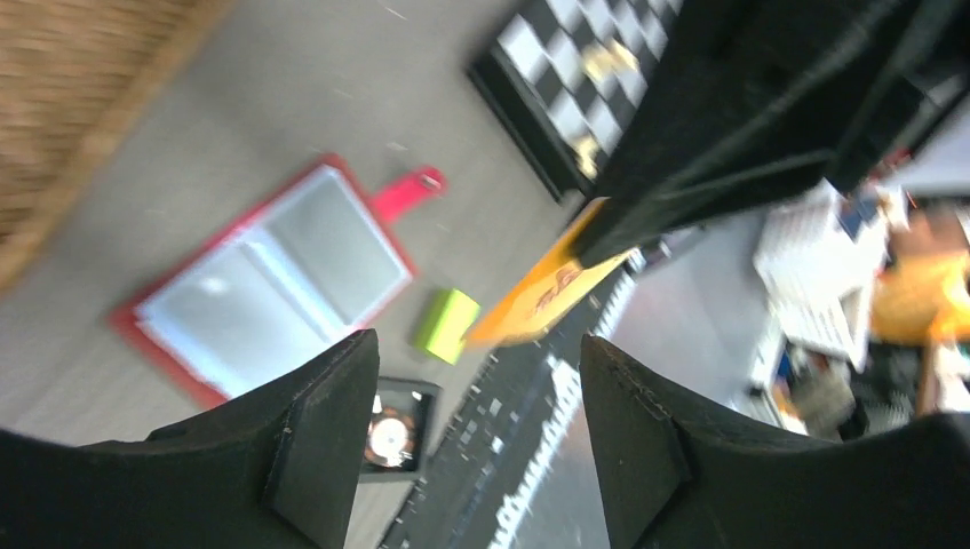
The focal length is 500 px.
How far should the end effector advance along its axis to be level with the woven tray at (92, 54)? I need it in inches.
6 in.
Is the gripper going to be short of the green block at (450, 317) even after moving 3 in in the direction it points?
Yep.
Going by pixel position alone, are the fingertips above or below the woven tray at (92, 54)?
Below.
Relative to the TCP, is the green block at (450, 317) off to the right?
Nope.
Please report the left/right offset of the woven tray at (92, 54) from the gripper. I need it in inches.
Left: 7 in.
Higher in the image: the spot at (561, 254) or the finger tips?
The spot at (561, 254).
